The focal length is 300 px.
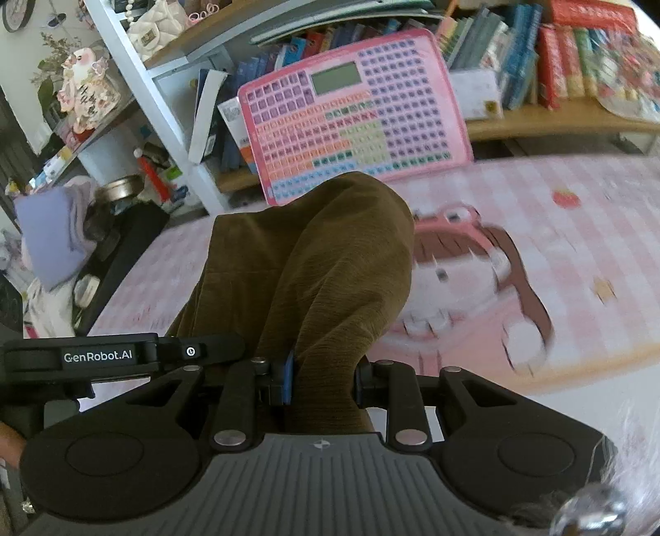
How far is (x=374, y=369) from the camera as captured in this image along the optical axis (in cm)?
10.4

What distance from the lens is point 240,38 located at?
53.7cm

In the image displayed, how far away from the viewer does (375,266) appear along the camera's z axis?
14.3cm

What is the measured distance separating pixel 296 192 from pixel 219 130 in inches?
7.92

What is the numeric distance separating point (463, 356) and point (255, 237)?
16.9 centimetres

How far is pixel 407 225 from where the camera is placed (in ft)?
0.570

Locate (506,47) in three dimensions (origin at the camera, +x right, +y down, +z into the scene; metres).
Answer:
(0.278, -0.339, 0.300)

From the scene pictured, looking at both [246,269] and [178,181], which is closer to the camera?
[246,269]

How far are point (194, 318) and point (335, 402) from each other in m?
0.103

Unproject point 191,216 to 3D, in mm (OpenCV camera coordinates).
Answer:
(-286, -131, 640)

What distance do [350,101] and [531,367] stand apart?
1.266ft

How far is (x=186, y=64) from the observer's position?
18.72 inches

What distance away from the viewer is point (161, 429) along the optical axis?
55 mm

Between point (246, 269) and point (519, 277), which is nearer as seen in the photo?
point (246, 269)

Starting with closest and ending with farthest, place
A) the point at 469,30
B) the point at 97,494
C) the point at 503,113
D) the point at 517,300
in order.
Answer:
the point at 97,494
the point at 517,300
the point at 469,30
the point at 503,113

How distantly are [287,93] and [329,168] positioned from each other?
0.437 ft

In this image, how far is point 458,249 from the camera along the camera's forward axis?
27.7 centimetres

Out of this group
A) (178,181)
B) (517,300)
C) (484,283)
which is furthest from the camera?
(178,181)

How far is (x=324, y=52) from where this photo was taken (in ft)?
1.191

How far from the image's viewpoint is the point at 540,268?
22.2cm

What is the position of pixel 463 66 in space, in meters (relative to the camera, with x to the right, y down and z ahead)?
(0.214, -0.310, 0.343)

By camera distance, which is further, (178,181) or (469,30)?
(178,181)

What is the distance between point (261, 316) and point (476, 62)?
459 mm
